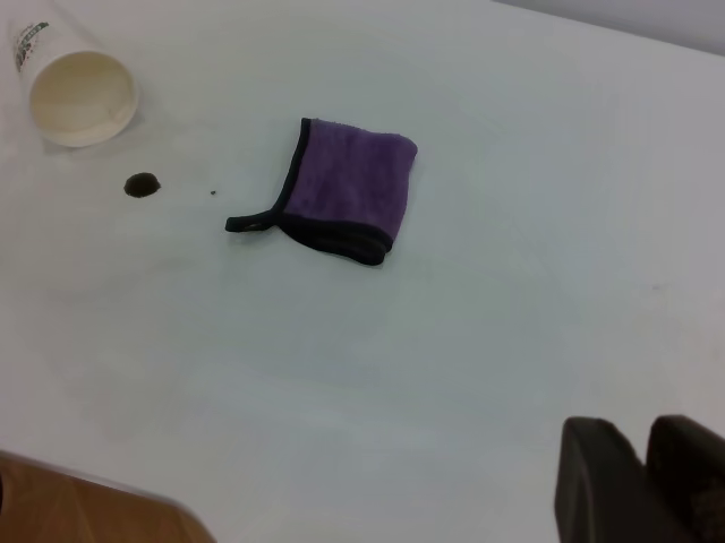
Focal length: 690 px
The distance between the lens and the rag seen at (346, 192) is 0.57 m.
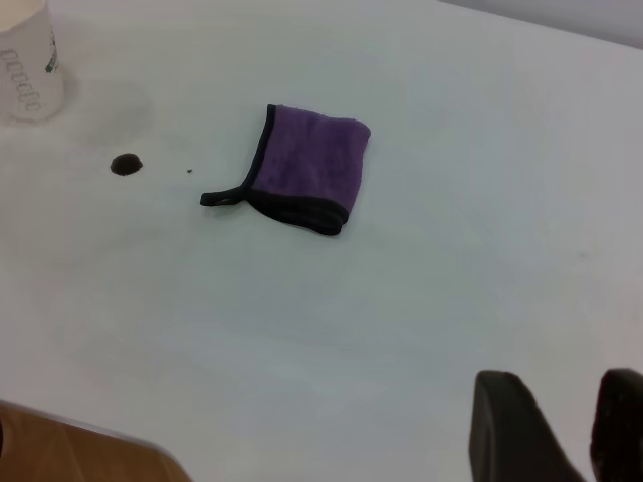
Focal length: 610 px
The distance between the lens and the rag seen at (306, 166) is 0.58 m.
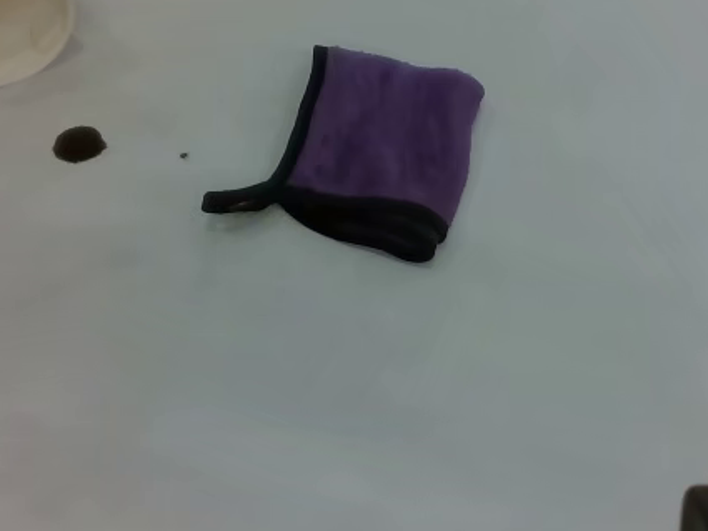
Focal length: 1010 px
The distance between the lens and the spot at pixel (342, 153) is 0.58 m.
